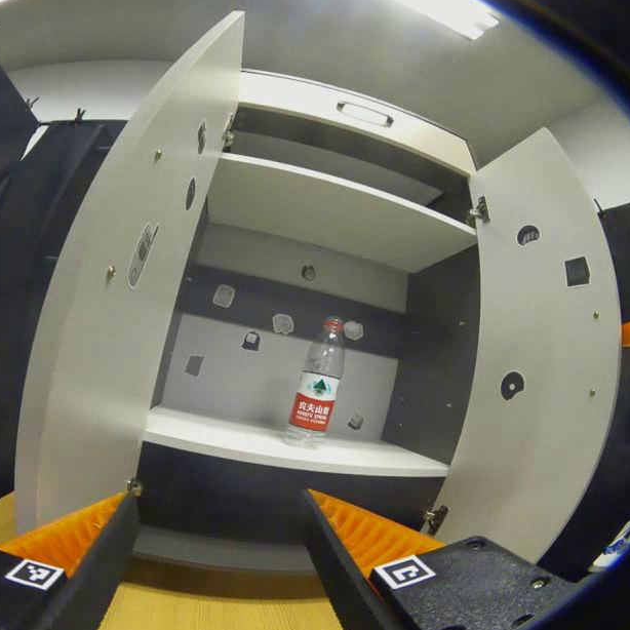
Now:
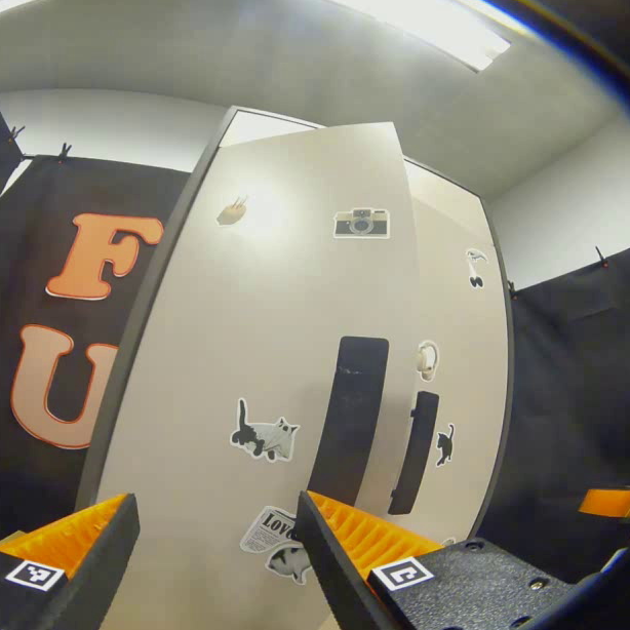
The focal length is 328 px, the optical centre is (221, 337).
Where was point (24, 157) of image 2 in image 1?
[40, 124]
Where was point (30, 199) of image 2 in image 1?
[50, 159]
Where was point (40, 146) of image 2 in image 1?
[56, 113]
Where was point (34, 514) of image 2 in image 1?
hidden
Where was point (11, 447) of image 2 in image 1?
hidden
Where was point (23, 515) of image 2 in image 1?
hidden
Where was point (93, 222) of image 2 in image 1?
hidden
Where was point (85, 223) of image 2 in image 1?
hidden
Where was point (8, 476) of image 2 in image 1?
hidden
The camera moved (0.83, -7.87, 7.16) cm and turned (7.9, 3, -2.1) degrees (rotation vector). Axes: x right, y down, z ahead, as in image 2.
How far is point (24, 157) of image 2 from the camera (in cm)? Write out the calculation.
Same point in image 1: (40, 124)
Lens distortion: too large to triangulate
Depth ≈ 84.4 cm
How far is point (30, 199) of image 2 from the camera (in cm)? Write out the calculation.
Same point in image 1: (50, 159)
Lens distortion: too large to triangulate
Depth ≈ 80.9 cm
